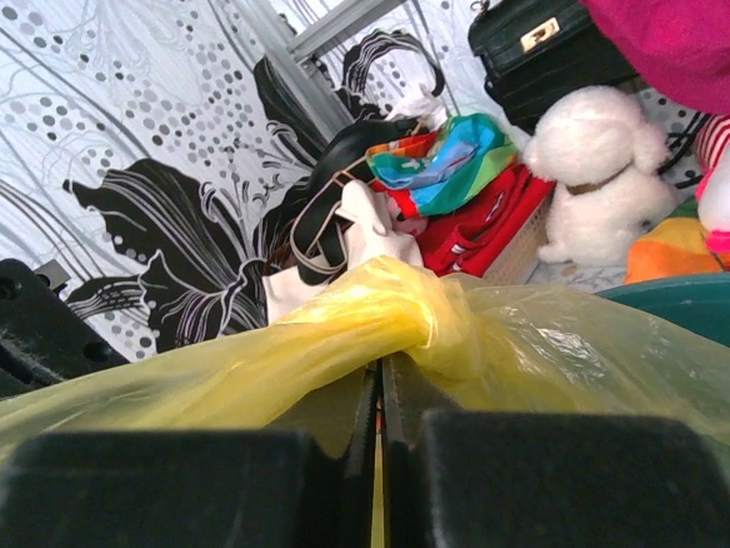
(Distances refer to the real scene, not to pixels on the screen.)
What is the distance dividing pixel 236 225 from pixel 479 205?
0.377 metres

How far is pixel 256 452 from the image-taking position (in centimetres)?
3.3

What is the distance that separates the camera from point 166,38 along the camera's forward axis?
70.8 centimetres

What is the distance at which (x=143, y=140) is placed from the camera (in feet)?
2.235

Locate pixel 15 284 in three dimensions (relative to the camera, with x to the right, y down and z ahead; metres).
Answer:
(-0.084, 0.003, 0.118)

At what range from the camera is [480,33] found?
1.878 ft

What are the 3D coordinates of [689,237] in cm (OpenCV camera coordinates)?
(34.1, -3.9, 49.8)

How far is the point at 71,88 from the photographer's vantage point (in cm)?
62.5

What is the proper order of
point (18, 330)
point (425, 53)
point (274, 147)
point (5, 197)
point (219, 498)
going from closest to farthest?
point (219, 498) → point (18, 330) → point (5, 197) → point (425, 53) → point (274, 147)

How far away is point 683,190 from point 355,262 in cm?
42.9

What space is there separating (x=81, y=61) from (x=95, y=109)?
0.198ft

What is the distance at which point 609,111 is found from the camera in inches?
19.95

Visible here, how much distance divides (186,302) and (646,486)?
0.738m

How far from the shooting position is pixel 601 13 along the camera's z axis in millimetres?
406

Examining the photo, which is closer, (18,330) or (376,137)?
(18,330)

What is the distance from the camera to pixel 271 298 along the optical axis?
2.462 ft

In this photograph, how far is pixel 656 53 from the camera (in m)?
0.403

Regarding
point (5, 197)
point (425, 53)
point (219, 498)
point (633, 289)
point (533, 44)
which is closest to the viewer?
point (219, 498)

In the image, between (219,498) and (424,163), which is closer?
(219,498)

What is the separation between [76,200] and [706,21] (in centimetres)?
69.3

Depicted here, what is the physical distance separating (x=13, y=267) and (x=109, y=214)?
0.594 metres

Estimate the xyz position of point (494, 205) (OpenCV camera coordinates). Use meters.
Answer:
(0.169, -0.089, 0.632)
